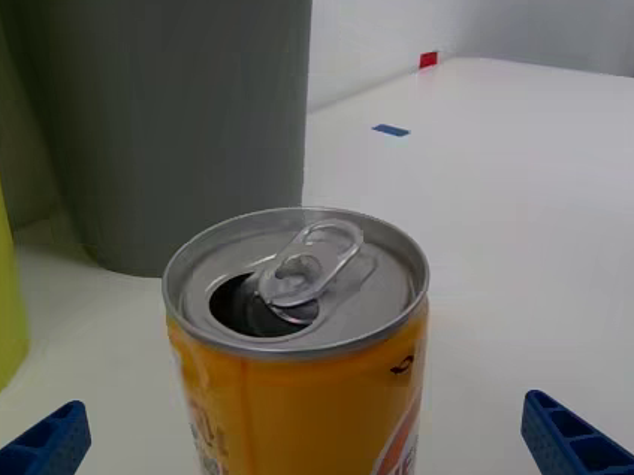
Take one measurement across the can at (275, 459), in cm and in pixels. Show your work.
Actual size: about 4.6 cm
Endpoints: (199, 459), (416, 459)
Apparent size = 416 - 199 = 217 px
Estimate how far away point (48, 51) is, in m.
0.29
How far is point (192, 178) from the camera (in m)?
0.33
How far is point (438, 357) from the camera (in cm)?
29.0
